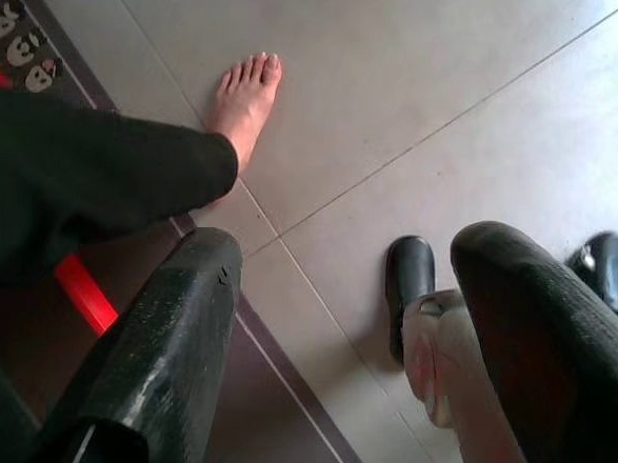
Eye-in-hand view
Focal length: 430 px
[request] Tell me the distance between the camera and point (583, 215).
[reply] Point (583, 215) lies at roughly 60.3 centimetres from the camera.
[request] what is distance between point (602, 13) and point (505, 87)
[reply] Taking depth into account, point (602, 13) and point (505, 87) are 16.2 centimetres apart.
[request] Please report the distance between the lens and point (474, 89).
[reply] Looking through the camera, point (474, 89) is about 60.1 centimetres away.
